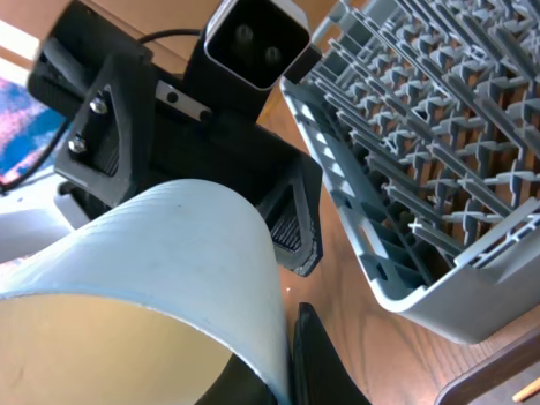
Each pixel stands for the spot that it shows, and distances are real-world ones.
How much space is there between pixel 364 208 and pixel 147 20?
1.946 ft

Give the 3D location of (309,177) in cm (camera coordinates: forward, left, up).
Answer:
(20.8, -2.2, 1.4)

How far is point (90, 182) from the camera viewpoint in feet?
0.518

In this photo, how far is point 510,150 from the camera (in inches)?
13.81

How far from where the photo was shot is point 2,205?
295mm

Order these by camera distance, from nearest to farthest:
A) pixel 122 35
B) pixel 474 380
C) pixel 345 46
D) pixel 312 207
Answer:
pixel 312 207 → pixel 122 35 → pixel 474 380 → pixel 345 46

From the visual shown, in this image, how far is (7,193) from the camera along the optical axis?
30.3 cm

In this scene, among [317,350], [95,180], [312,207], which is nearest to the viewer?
[317,350]

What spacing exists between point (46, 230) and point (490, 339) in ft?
1.243

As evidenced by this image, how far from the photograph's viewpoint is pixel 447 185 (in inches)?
15.19

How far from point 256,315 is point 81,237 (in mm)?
37

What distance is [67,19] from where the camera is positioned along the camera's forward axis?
0.233 meters

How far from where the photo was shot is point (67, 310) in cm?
9.7

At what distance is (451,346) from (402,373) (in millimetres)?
59

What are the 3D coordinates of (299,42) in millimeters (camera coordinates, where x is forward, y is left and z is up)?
(190, -15, 82)

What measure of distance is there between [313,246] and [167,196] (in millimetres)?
92

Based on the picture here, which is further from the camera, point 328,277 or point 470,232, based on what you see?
point 328,277

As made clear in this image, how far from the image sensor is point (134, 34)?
29.53 inches

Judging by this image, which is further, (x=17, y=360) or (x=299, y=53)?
(x=299, y=53)

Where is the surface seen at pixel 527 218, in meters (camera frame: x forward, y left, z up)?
(0.236, -0.167, -0.010)

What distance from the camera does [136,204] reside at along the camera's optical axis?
93 millimetres

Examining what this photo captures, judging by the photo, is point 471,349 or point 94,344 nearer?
point 94,344

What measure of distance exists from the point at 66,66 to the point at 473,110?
1.253 feet
